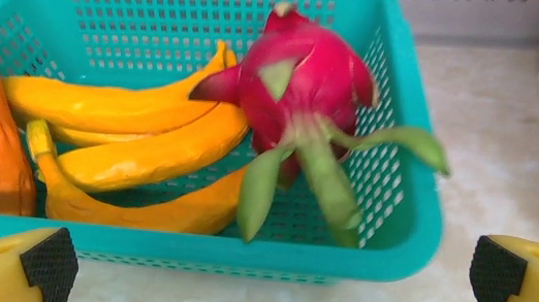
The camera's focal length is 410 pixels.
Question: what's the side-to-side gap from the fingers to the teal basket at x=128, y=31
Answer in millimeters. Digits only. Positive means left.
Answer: 144

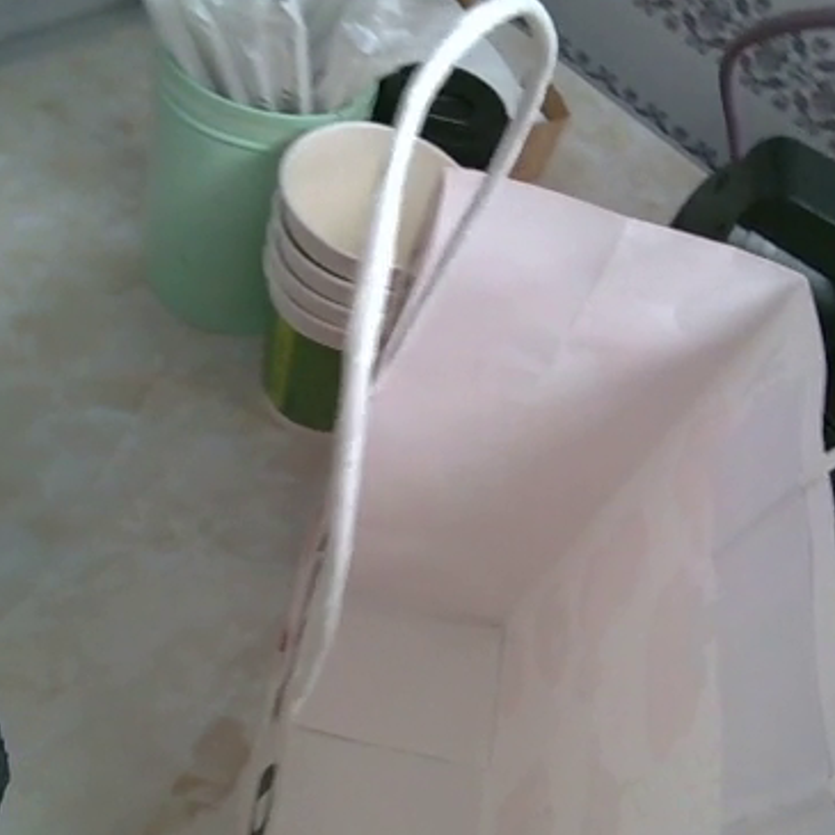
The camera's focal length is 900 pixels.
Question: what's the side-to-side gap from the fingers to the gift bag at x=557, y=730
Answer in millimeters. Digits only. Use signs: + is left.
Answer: -44

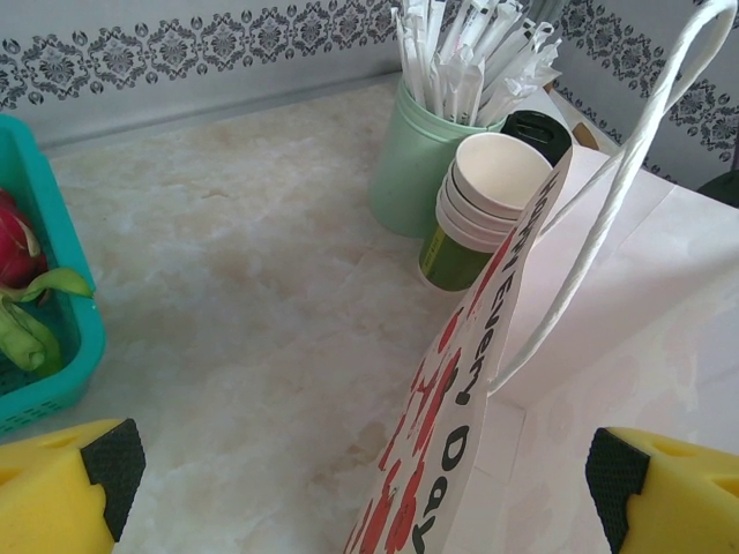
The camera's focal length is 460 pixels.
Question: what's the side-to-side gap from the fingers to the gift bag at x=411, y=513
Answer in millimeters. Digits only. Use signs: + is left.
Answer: -16

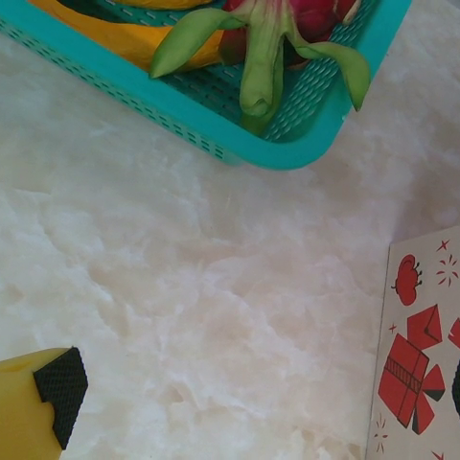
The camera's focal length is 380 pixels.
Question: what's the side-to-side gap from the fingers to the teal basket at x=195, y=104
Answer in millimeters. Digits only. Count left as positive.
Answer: 36

